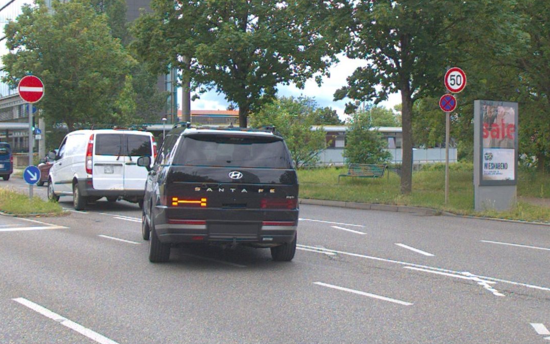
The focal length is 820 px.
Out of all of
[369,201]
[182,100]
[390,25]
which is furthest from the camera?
[182,100]

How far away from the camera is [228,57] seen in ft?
89.2

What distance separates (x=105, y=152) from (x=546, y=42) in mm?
15118

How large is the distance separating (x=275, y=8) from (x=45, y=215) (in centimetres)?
1373

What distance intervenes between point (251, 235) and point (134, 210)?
11.6 metres

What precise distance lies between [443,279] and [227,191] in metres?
2.78

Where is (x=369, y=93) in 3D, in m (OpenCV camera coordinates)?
(2.78, -2.21, 24.06)

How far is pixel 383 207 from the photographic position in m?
21.0

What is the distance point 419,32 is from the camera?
21.2m

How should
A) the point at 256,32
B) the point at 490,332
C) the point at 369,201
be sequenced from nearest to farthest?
the point at 490,332, the point at 369,201, the point at 256,32

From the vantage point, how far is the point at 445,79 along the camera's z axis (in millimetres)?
19507

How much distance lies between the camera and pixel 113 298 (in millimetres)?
8102

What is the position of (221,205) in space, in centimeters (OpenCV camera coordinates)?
(-62, 36, 948)

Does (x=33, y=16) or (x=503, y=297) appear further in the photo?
(x=33, y=16)

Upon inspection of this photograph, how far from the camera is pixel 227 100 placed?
28383 millimetres

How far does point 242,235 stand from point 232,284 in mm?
647

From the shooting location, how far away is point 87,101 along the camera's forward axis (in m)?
42.3

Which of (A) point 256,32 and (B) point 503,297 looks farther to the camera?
(A) point 256,32

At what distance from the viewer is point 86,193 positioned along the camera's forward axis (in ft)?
64.0

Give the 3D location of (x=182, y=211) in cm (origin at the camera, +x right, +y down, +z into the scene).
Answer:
(-106, 43, 951)

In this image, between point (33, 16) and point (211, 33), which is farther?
point (33, 16)

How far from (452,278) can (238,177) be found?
110 inches

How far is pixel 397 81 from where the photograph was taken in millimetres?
22915
